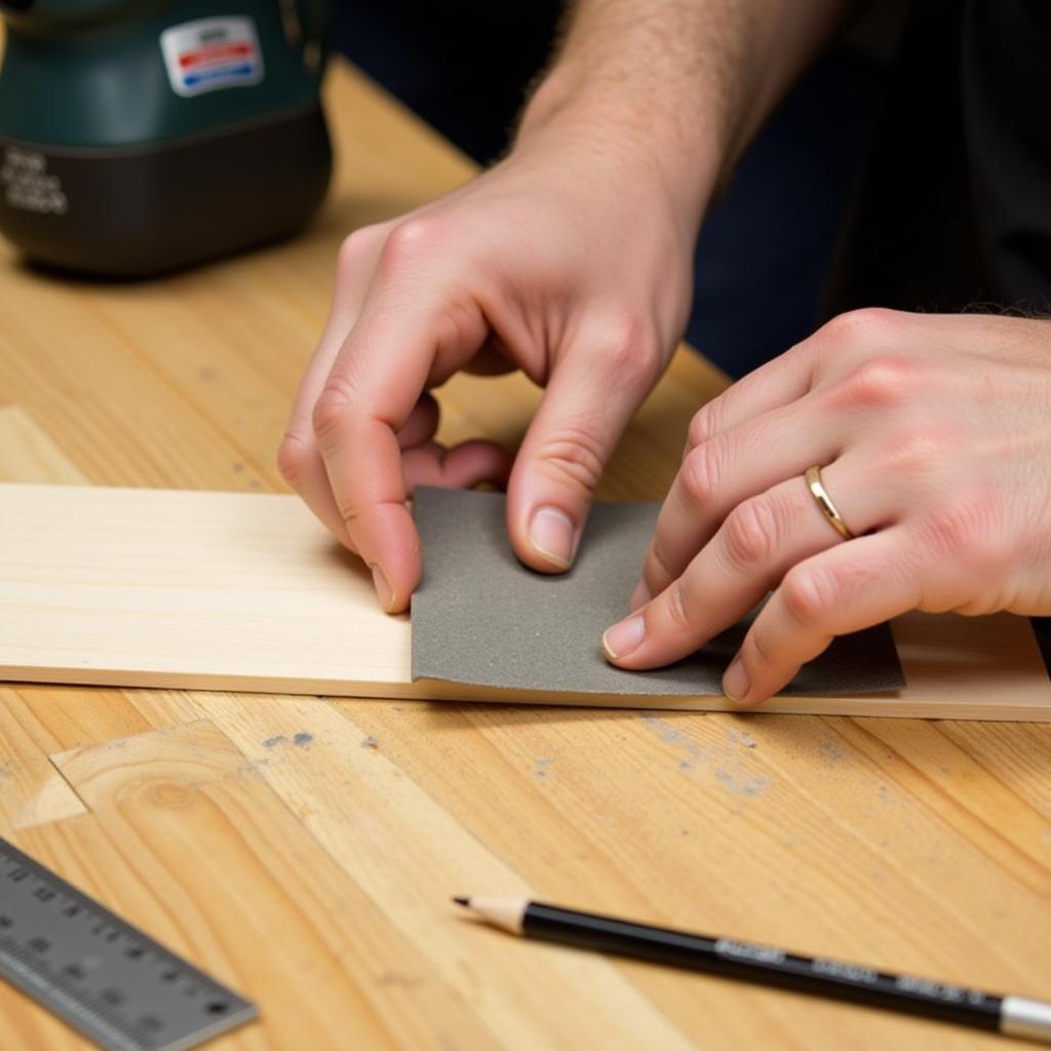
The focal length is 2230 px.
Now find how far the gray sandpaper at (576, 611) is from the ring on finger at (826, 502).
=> 7.8 cm
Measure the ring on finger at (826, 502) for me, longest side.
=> 1.9 cm
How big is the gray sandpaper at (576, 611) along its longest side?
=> 12.1 cm
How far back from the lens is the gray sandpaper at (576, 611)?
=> 56.0 cm
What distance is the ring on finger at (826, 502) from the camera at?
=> 51.3 cm
